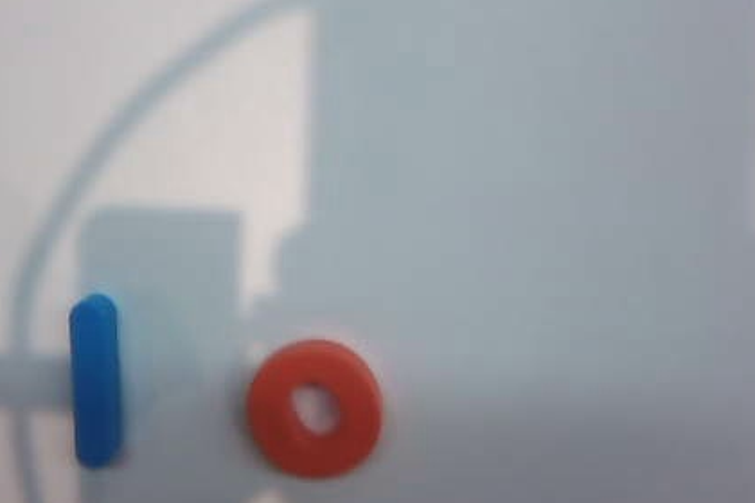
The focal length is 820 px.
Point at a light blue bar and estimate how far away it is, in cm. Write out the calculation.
Position in the image: (96, 379)
Edge pixels: (92, 293), (101, 467)
Apparent span = √((101 - 92)² + (467 - 293)²) = 174 px
Actual span ≈ 3.3 cm
Distance from the camera = focal length · actual span / apparent span = 820 · 3.3 / 174 = 15.6 cm
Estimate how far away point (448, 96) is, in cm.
14.3
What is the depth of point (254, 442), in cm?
15.8
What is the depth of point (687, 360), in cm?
14.7
